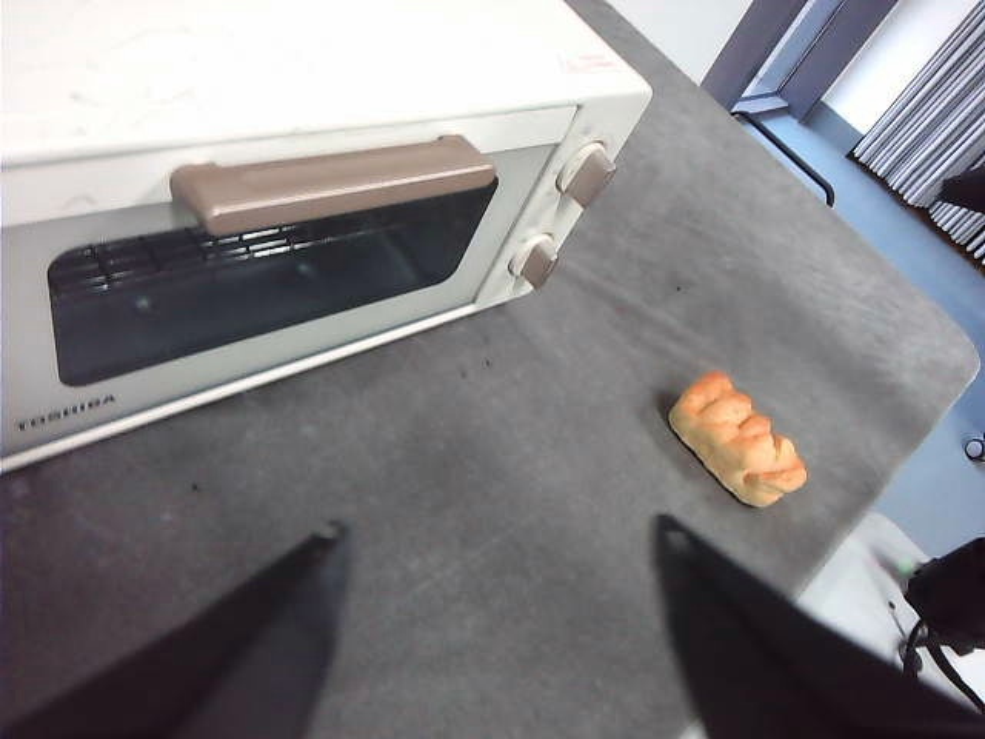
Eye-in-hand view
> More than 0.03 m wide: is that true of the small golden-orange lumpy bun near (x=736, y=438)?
Yes
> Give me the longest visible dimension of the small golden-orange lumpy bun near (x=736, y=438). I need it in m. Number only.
0.105
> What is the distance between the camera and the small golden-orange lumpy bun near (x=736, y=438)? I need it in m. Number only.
0.514
